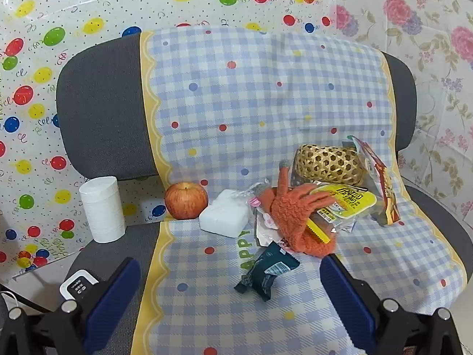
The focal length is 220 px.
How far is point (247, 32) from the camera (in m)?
0.332
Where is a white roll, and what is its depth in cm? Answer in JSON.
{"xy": [100, 192], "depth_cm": 32.8}
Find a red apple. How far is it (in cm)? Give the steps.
Location: (186, 199)
Edges: (164, 200), (208, 200)
Size in the image = 208 - 164 = 44 px
True size ~ 8.1 cm
Depth = focal length * true size / size in the image = 220 * 8.1 / 44 = 40.5 cm
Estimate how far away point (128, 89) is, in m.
0.328
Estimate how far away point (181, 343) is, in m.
0.222
